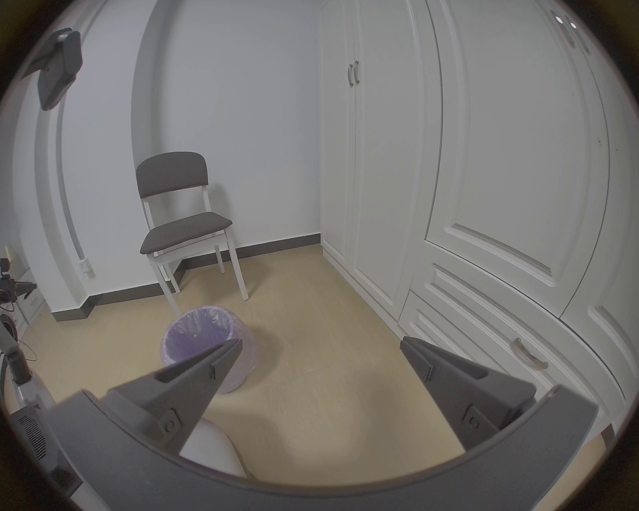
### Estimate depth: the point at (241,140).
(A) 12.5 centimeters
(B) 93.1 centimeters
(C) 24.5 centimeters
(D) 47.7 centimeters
B

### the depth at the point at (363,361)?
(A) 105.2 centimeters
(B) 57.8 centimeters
B

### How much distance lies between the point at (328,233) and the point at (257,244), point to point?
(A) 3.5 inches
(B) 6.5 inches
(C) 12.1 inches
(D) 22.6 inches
D

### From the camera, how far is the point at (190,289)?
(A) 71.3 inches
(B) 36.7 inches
B

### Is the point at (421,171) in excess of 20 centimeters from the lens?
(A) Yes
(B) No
A

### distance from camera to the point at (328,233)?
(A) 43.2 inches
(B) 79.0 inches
A

